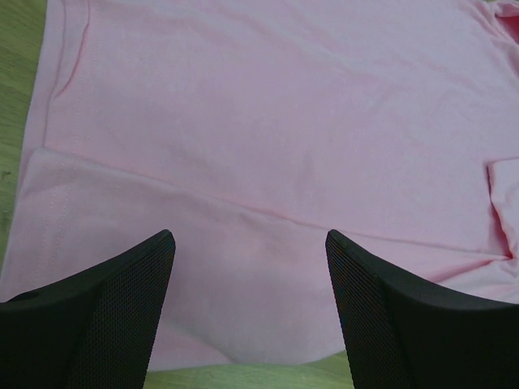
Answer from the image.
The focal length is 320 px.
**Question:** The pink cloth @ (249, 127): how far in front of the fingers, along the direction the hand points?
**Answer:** 10.7 centimeters

